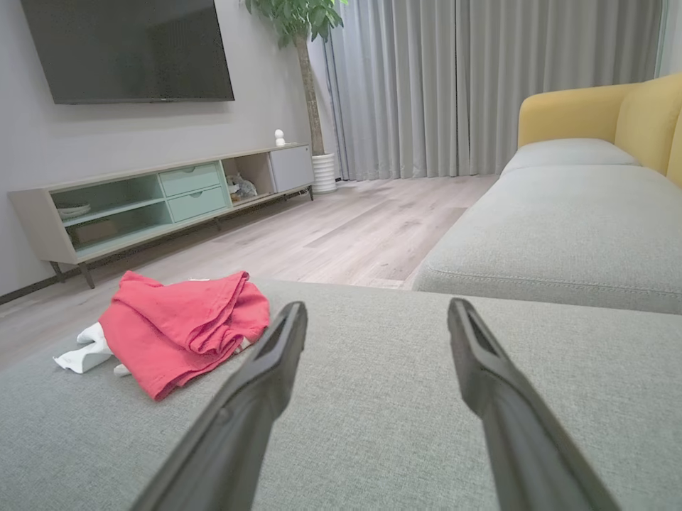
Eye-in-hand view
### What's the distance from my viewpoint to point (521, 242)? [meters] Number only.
0.60

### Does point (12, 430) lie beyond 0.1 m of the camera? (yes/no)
yes

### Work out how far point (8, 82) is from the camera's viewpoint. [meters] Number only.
1.76

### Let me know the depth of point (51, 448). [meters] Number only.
0.29

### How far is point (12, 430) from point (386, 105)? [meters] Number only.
3.94

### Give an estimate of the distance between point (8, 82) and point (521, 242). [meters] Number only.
2.35

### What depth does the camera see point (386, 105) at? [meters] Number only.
3.77

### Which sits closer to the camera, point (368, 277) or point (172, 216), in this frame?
point (368, 277)

